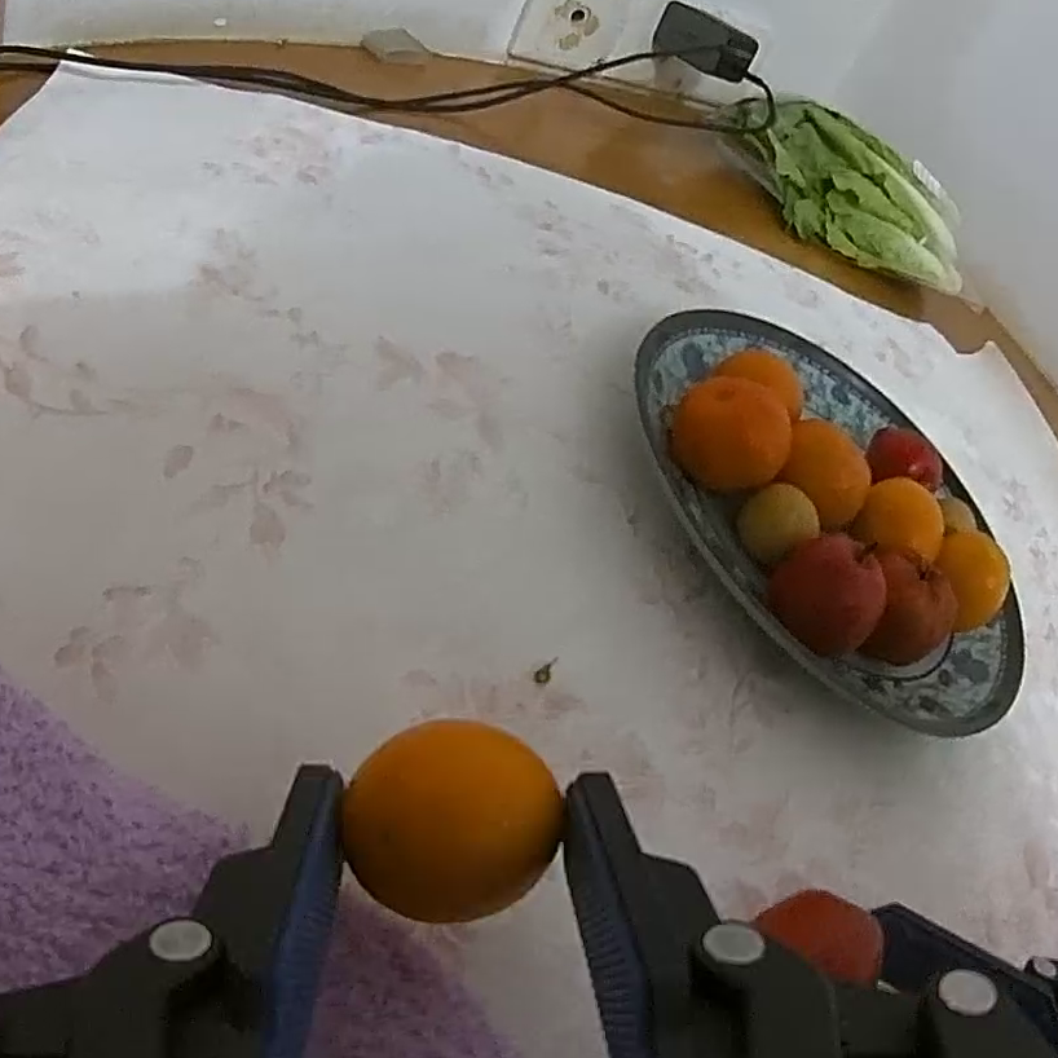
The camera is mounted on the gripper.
Query: If a tool sweeps the orange at 454,815 rightward in the camera image, does the orange at 454,815 get closer to the red fruit at 828,587? Return JSON.
Result: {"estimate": "yes"}
Query: If I poke the right side of the red fruit at 828,587, as seen in the image, does it move closer to the orange at 454,815? Return JSON.
Result: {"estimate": "yes"}
